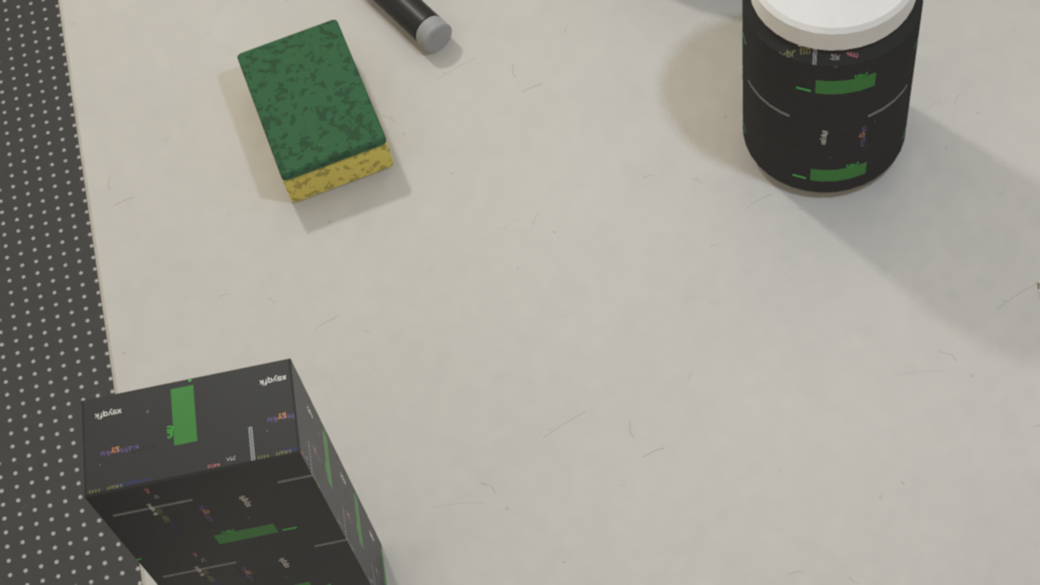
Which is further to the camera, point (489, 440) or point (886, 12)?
point (489, 440)

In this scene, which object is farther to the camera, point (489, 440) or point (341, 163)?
point (341, 163)

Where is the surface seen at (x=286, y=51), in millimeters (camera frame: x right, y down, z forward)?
(-124, -128, 893)

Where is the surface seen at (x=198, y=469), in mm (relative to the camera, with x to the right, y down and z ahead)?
(-114, 63, 597)

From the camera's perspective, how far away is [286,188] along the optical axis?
0.864m

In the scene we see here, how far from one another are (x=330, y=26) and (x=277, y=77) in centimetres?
4.1

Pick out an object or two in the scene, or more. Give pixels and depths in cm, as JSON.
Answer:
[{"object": "sponge", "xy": [314, 110], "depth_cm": 87.0}]

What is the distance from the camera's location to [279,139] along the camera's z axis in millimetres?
864

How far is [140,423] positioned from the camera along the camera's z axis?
609 mm

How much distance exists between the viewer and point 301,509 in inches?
24.99

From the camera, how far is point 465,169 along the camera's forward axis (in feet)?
2.865

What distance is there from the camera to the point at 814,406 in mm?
781

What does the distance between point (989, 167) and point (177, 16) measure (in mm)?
451

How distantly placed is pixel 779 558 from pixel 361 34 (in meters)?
0.377

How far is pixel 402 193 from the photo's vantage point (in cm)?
87.0

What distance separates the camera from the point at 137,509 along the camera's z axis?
61.2 centimetres

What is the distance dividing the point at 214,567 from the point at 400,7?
365 millimetres

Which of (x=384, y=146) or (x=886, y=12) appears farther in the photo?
(x=384, y=146)
